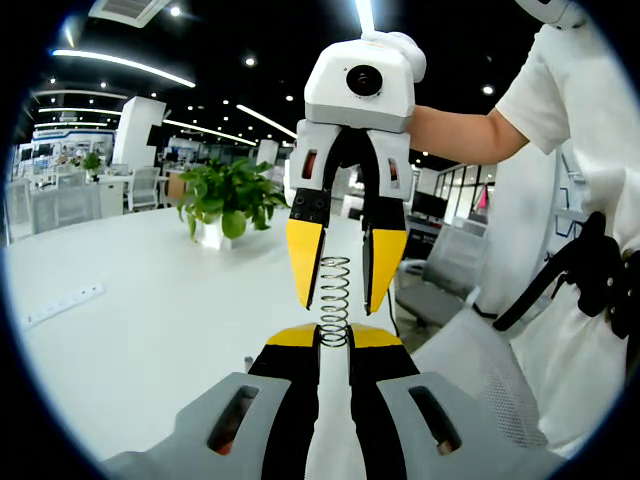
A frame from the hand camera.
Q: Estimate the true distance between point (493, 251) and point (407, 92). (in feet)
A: 7.9
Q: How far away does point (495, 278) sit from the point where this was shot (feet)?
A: 5.3
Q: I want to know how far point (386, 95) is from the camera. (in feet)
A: 0.4
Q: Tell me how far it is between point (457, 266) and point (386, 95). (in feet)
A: 5.5
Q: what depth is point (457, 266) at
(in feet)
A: 4.7
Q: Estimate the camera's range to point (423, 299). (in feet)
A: 4.2
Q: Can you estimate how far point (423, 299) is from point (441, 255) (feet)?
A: 1.4
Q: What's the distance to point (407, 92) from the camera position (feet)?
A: 0.3
